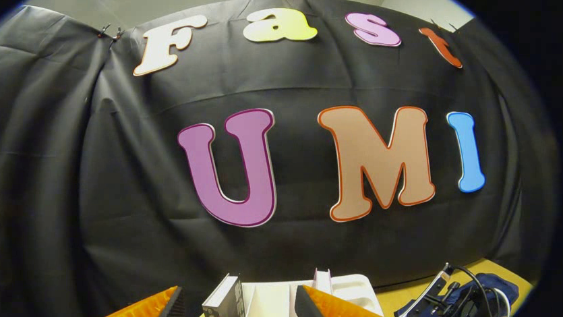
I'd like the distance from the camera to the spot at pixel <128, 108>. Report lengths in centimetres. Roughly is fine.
Around 55 centimeters.

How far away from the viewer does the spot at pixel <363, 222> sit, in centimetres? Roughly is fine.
Around 52 centimeters.

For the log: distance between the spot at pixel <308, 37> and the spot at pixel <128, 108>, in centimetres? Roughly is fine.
Around 64 centimeters.

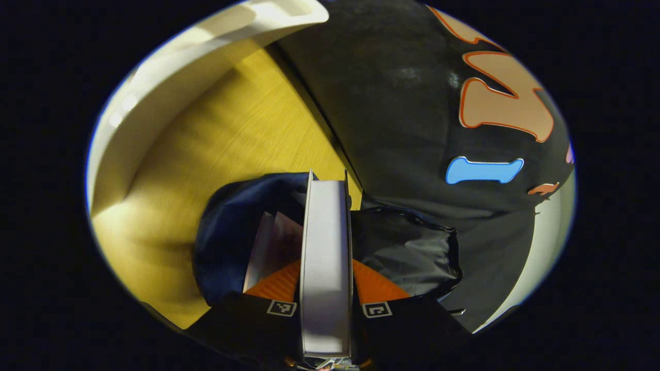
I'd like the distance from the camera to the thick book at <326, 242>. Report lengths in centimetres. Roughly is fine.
Around 11 centimeters.

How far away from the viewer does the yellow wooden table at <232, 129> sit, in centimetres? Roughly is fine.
Around 19 centimeters.

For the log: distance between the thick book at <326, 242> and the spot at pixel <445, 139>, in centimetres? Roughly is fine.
Around 37 centimeters.

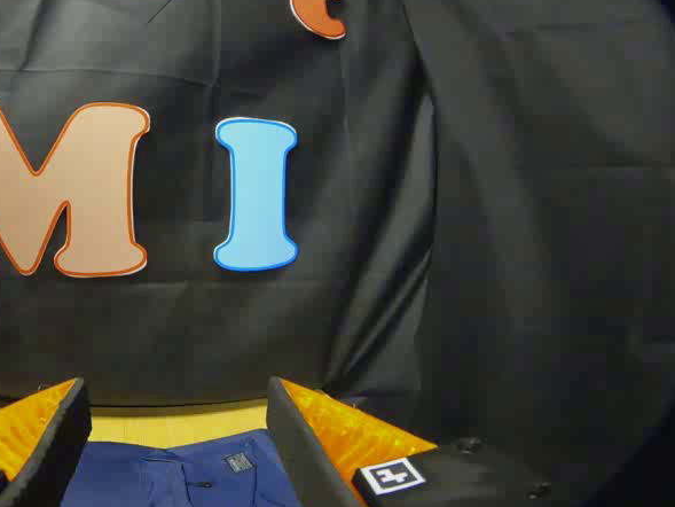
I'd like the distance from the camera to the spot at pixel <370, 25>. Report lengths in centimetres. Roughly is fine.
Around 71 centimeters.

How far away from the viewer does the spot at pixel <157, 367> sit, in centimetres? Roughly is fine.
Around 51 centimeters.

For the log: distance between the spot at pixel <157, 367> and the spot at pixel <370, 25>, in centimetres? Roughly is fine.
Around 91 centimeters.

